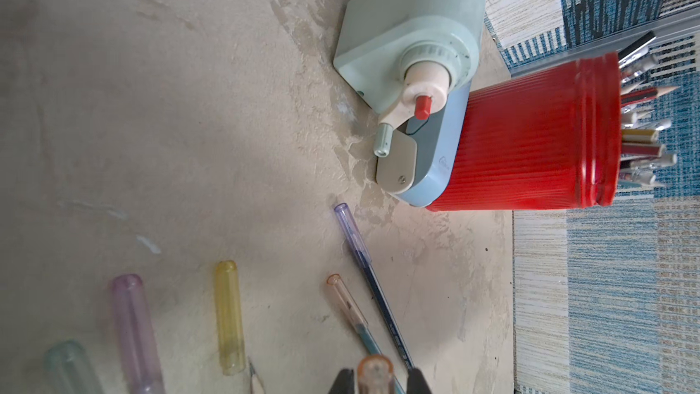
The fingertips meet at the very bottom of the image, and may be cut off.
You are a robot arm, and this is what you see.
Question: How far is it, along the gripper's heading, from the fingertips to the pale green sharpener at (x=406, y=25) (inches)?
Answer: About 4.5 inches, forward only.

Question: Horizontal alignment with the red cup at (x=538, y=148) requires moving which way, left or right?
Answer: The red cup at (x=538, y=148)? right.

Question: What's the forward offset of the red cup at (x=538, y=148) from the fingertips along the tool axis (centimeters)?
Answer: The red cup at (x=538, y=148): 13.5 centimeters.

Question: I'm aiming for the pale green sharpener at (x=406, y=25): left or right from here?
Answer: Right, that's it.

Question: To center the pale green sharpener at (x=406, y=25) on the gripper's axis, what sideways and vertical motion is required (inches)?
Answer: The gripper should go 0.5 inches right and 4.4 inches up.

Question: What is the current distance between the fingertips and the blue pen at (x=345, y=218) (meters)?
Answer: 0.105 meters away.

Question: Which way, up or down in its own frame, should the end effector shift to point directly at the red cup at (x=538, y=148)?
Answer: To aim directly at the red cup at (x=538, y=148), the end effector must shift, in its own frame, up.

